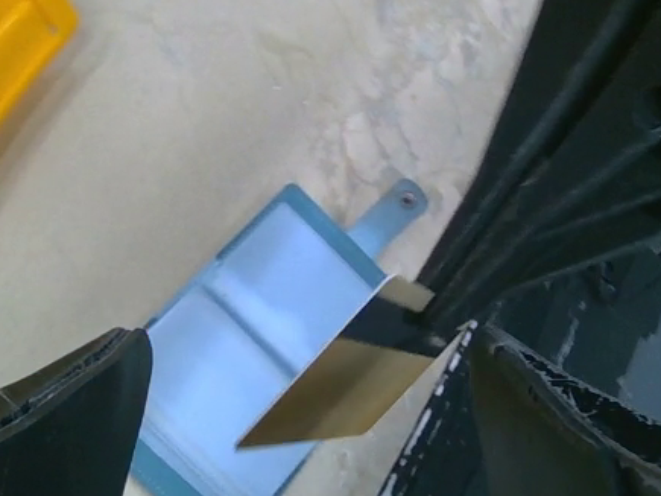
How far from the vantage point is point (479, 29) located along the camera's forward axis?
1.523 ft

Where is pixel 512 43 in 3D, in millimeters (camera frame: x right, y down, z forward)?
(135, -151, 475)

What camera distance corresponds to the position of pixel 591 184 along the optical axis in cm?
14.7

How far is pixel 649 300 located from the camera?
45.1 cm

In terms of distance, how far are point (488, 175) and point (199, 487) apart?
214 mm

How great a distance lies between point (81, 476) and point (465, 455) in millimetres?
295

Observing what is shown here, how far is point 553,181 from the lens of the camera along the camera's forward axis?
150mm

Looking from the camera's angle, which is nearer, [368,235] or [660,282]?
[368,235]

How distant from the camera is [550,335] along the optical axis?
0.407 m

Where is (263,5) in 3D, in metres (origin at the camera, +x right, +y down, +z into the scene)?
(-0.040, -0.147, 0.392)

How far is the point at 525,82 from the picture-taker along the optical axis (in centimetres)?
15.2

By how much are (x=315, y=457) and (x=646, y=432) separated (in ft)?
0.876

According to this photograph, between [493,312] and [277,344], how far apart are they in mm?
144

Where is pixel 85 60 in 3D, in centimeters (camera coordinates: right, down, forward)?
(-12.7, -9.8, 33.8)

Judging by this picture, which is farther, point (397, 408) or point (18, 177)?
point (397, 408)

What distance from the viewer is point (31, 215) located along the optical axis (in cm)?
30.7

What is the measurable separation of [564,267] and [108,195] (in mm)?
229

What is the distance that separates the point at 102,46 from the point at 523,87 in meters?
0.262

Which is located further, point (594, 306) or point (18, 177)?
point (594, 306)

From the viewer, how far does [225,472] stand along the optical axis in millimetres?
305

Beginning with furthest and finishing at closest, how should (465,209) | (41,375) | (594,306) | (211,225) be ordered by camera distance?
(594,306), (211,225), (465,209), (41,375)

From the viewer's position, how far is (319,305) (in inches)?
13.38

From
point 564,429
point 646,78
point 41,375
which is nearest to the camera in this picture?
point 564,429
